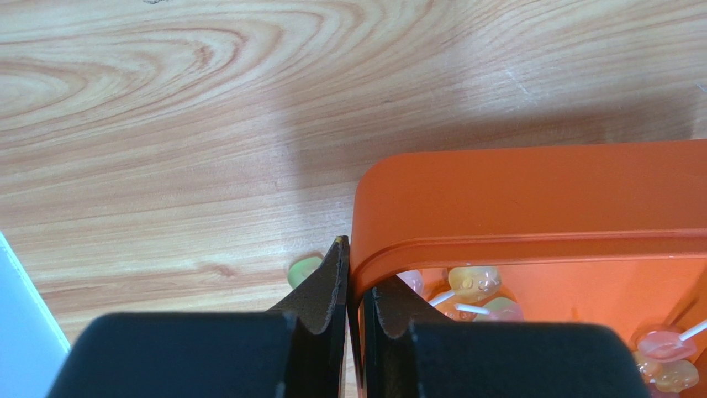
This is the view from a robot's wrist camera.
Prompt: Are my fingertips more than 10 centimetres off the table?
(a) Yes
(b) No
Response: (b) No

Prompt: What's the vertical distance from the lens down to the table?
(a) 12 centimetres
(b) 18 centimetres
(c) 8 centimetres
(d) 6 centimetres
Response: (b) 18 centimetres

